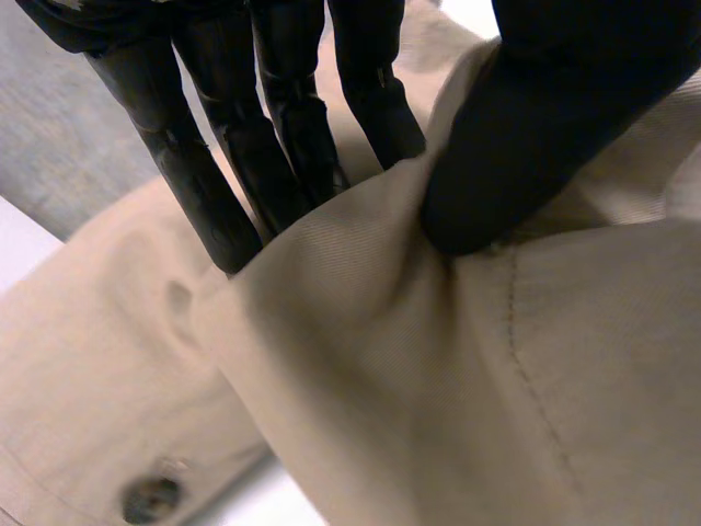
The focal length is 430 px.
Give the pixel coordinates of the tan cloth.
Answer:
(492, 384)

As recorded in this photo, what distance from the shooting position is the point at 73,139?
543 mm

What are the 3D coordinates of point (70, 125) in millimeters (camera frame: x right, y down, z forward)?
(-354, -178, 536)

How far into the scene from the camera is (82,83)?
0.522 m

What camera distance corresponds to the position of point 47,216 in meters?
0.570

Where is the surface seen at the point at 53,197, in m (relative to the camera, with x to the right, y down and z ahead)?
(-0.394, -0.091, 0.563)

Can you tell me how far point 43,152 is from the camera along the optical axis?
21.29 inches

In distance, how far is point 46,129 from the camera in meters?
0.531

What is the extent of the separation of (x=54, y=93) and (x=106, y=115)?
5.9cm

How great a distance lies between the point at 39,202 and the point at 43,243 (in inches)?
2.52

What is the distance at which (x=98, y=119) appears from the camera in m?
0.542

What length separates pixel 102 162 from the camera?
56.3cm

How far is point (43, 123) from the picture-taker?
0.528 meters
